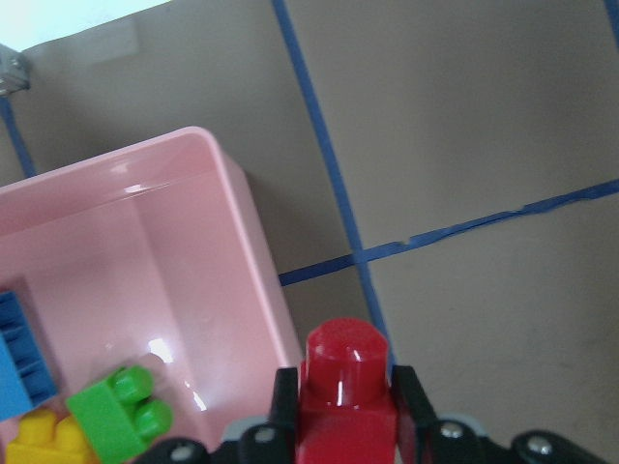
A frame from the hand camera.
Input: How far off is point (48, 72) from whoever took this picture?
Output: 364 mm.
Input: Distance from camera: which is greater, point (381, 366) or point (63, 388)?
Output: Point (63, 388).
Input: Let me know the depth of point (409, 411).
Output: 125 mm.
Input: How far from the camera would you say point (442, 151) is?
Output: 345 mm.
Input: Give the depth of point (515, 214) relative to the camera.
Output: 343 mm.
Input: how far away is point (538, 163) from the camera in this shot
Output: 340 mm.
